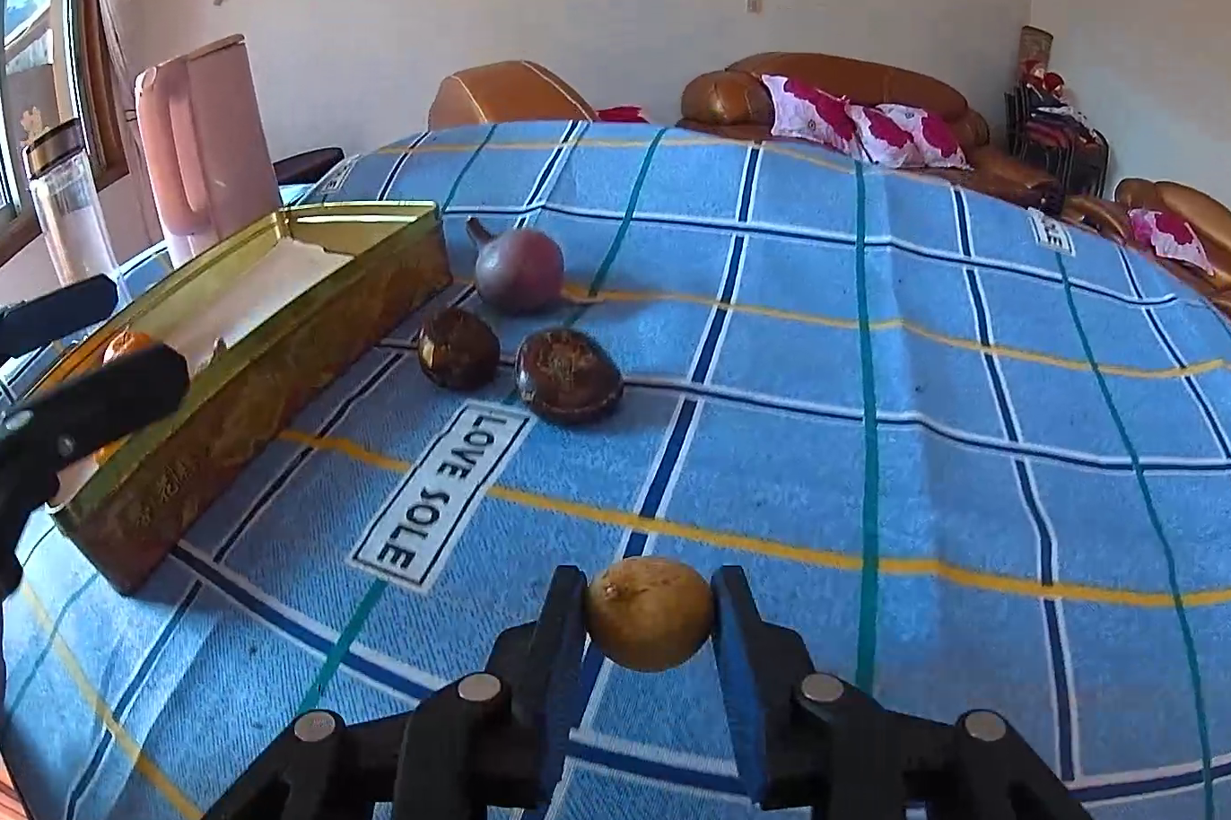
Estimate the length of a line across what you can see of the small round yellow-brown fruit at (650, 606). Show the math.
True span: about 2.4 cm
Edges: (650, 555), (650, 672)
Span in pixels = 672 - 555 = 117 px
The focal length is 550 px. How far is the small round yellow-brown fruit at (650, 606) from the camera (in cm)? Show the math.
Distance = focal length * true span / span in pixels = 550 * 2.4 / 117 = 11.3 cm
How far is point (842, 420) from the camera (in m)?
0.226
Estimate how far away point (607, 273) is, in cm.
32.4
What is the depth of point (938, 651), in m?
0.145
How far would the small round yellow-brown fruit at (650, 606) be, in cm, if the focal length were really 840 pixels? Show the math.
Distance = focal length * true span / span in pixels = 840 * 2.4 / 117 = 17.2 cm
